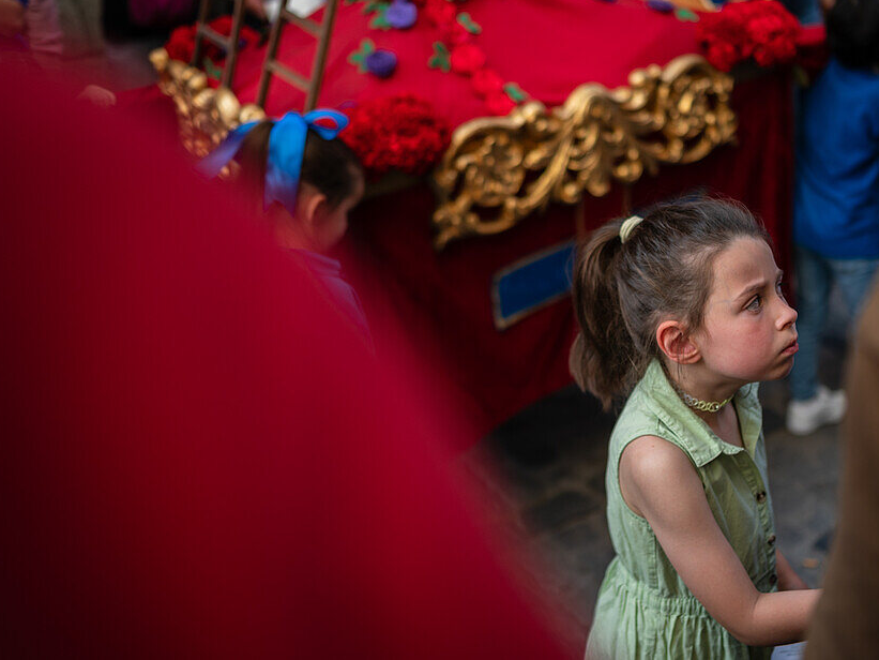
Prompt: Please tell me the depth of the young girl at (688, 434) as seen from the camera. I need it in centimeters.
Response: 172.2cm, roughly.

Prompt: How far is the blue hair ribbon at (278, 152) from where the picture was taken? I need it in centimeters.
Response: Estimated at 220.4cm.

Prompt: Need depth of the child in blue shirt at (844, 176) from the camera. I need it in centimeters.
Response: Close to 296.3cm.

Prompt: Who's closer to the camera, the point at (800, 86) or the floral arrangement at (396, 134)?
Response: The floral arrangement at (396, 134) is nearer the lens.

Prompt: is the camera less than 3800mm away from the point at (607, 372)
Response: yes

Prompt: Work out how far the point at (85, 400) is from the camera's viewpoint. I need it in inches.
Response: The camera is 41.8in from the point at (85, 400).

